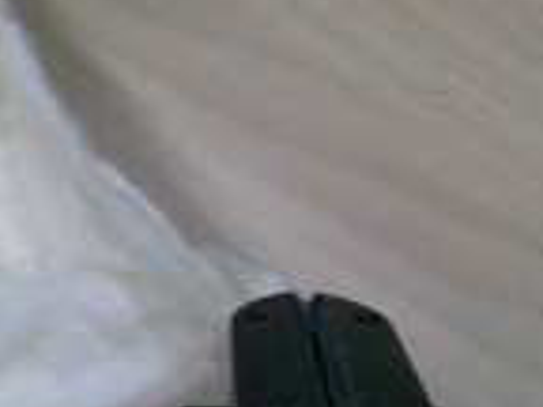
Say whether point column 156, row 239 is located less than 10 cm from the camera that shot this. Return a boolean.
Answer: false
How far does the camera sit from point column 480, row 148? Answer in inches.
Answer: 7.5 in.
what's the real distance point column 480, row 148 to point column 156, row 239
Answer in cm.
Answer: Roughly 7.7 cm.
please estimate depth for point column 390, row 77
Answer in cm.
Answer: Roughly 20.6 cm from the viewpoint.
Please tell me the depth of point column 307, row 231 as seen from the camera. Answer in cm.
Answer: 17.9 cm or so.
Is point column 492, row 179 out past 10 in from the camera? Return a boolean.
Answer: false
